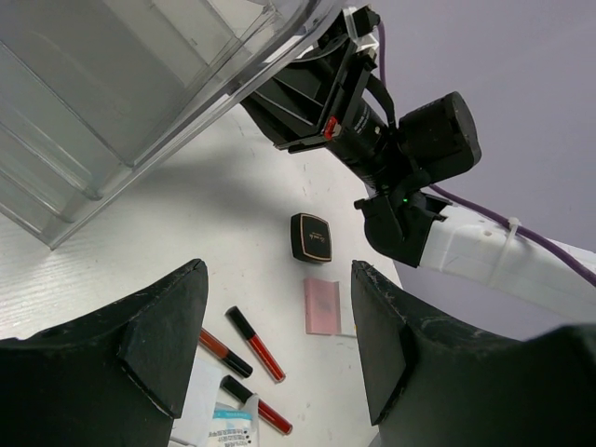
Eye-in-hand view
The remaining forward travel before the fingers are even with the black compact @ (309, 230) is 0.239 meters.
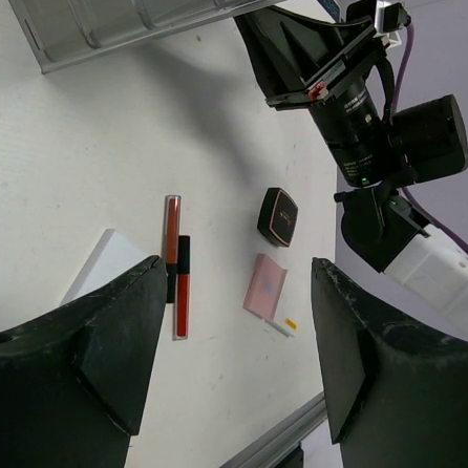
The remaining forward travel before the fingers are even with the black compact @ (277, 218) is 0.264 meters.
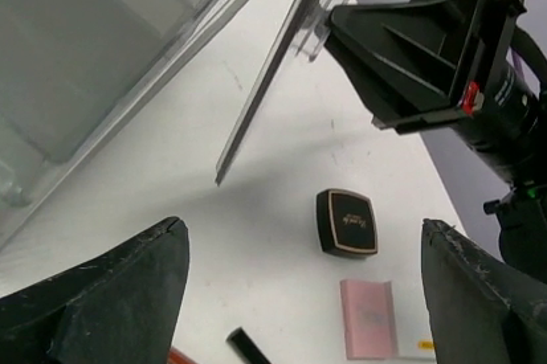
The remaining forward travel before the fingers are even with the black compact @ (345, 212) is 0.218 meters.
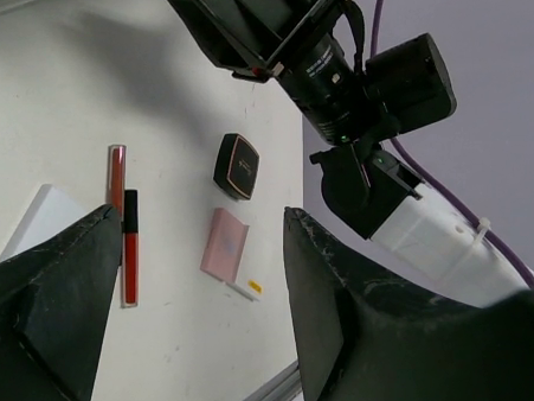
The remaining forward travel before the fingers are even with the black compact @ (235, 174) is 0.254 meters.
